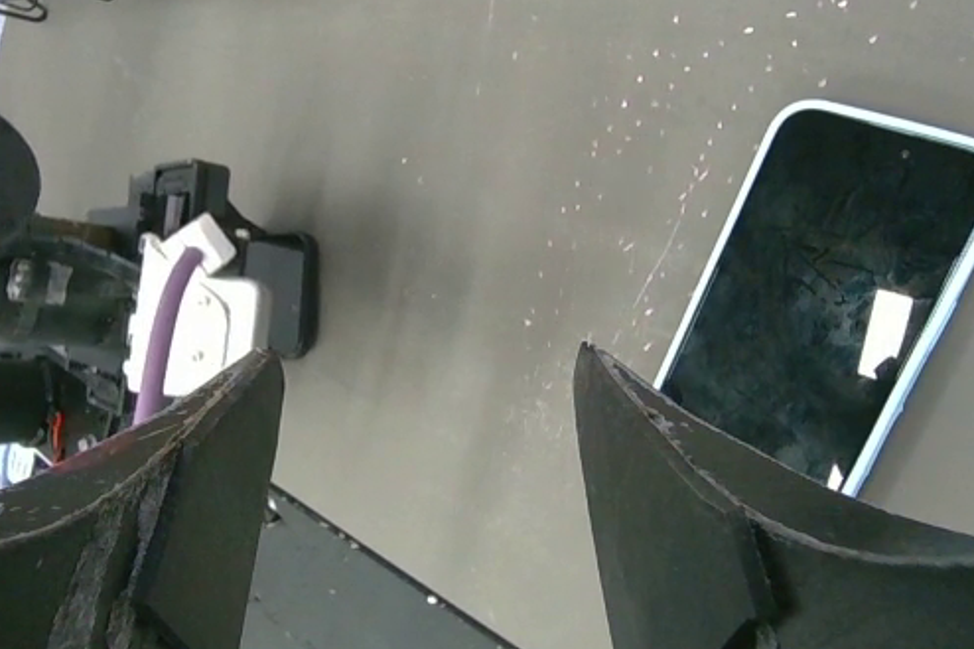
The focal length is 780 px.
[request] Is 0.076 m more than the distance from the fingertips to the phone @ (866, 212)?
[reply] No
